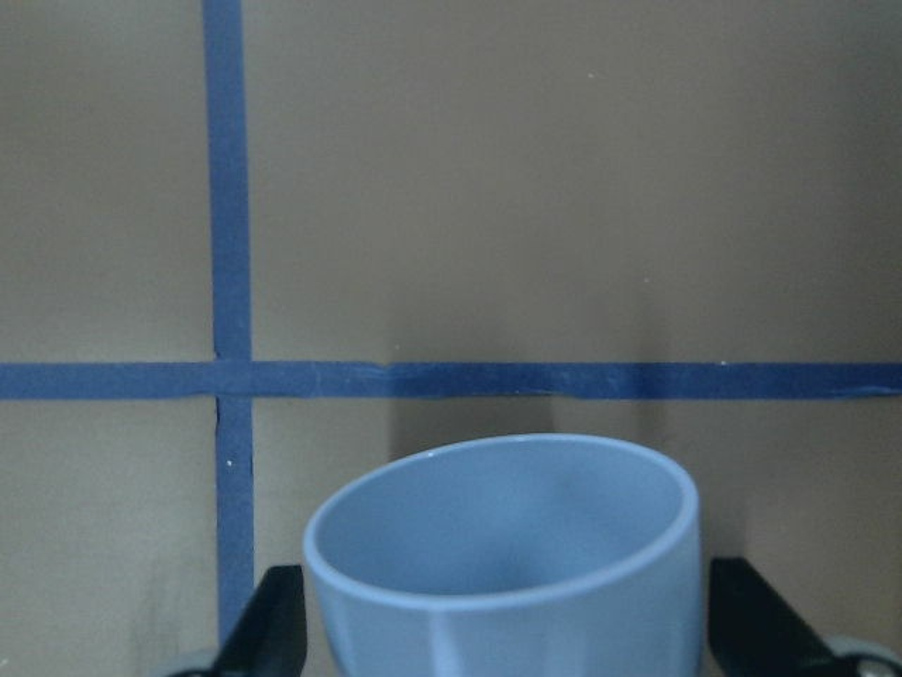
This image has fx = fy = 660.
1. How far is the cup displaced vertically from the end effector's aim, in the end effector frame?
Up 0.2 centimeters
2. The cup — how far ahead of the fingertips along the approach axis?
0.6 centimeters
